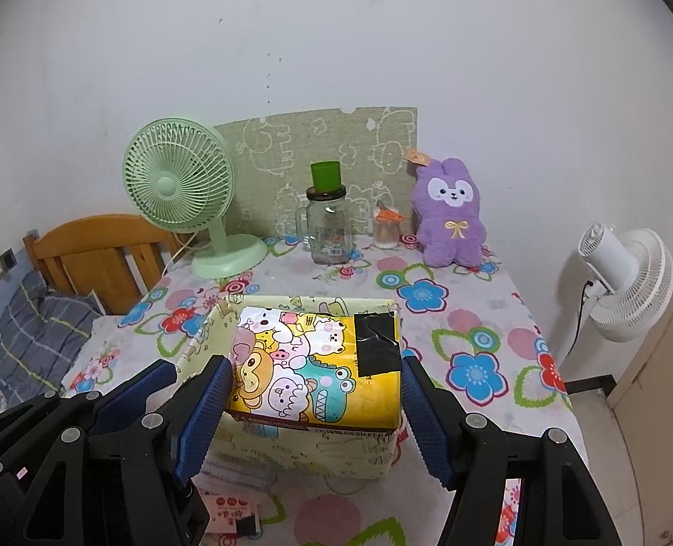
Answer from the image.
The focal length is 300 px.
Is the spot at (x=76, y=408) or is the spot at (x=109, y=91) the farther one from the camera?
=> spot at (x=109, y=91)
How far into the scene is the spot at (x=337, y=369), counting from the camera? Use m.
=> 0.111
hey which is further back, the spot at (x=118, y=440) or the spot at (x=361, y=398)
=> spot at (x=361, y=398)
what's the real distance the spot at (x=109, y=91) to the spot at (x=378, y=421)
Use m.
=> 0.916
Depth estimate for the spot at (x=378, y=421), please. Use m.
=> 0.098
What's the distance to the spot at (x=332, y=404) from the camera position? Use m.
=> 0.102
